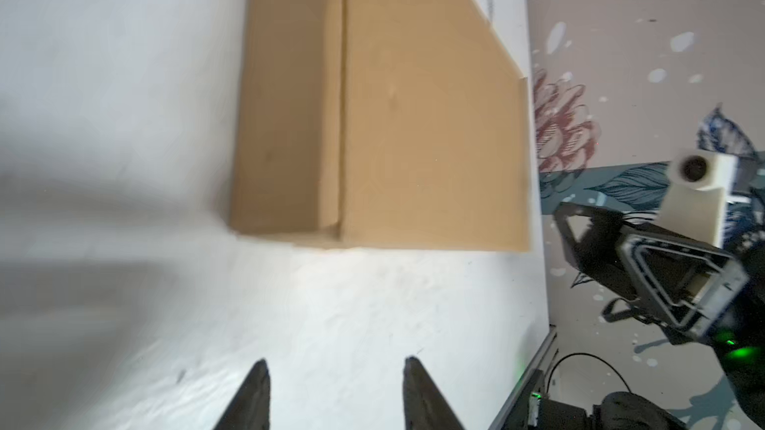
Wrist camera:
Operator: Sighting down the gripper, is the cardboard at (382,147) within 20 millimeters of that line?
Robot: no
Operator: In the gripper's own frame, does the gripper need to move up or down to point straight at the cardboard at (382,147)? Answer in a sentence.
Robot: Move up.
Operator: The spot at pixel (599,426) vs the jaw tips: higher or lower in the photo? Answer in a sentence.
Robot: The spot at pixel (599,426) is lower in the photo.
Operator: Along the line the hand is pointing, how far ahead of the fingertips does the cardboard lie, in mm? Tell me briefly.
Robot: 56 millimeters or so.
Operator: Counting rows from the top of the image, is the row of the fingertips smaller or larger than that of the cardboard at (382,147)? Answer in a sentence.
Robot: The row number is larger for the fingertips.
